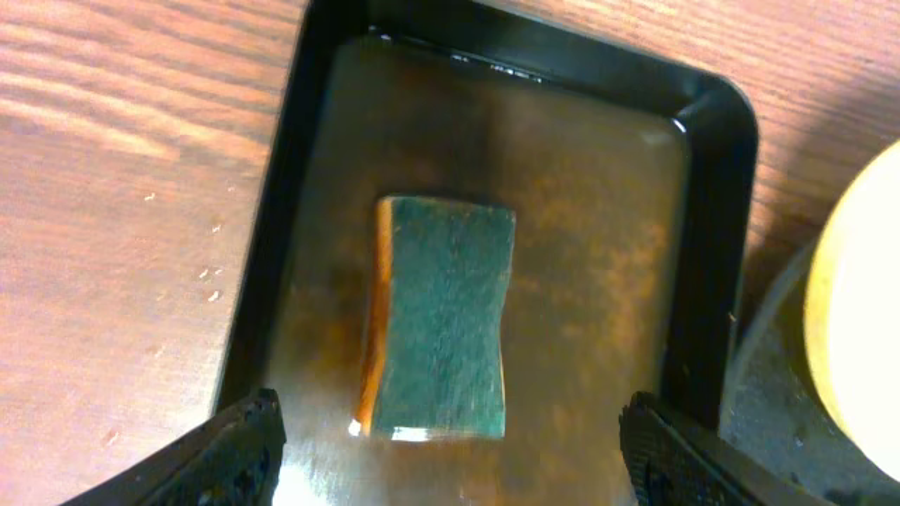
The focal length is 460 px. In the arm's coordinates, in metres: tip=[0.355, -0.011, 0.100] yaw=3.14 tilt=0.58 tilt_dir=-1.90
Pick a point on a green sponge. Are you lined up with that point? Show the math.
Green sponge: pixel (432, 377)
Going straight down, the gripper lands at: (409, 364)
Error right in the picture ≈ 0.008 m
Error up in the picture ≈ -0.005 m
Picture right, in the arm's axes = (cos(yaw), sin(yaw)) = (cos(3.14), sin(3.14)) = (-1.000, 0.002)
Picture up, in the arm's axes = (-sin(yaw), cos(yaw)) = (-0.002, -1.000)
Move = error right × picture right + error up × picture up = 0.008 × (-1.000, 0.002) + (-0.005) × (-0.002, -1.000) = (-0.008, 0.005) m
Target = tip + move = (0.355, -0.011) + (-0.008, 0.005) = (0.347, -0.006) m
Distance to move = √((-0.008)² + 0.005²) = 0.009 m
Lined up (within 0.02 m)? 0.009 < 0.02, so yes
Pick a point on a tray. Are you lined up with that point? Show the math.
Tray: pixel (454, 100)
Going straight down, the gripper lands at: (409, 364)
Error right in the picture ≈ 0.022 m
Error up in the picture ≈ 0.111 m
Picture right, in the arm's axes = (cos(yaw), sin(yaw)) = (cos(3.14), sin(3.14)) = (-1.000, 0.002)
Picture up, in the arm's axes = (-sin(yaw), cos(yaw)) = (-0.002, -1.000)
Move = error right × picture right + error up × picture up = 0.022 × (-1.000, 0.002) + 0.111 × (-0.002, -1.000) = (-0.022, -0.111) m
Target = tip + move = (0.355, -0.011) + (-0.022, -0.111) = (0.333, -0.122) m
Distance to move = √((-0.022)² + (-0.111)²) = 0.113 m
Lined up (within 0.02 m)? 0.113 ≥ 0.02, so no
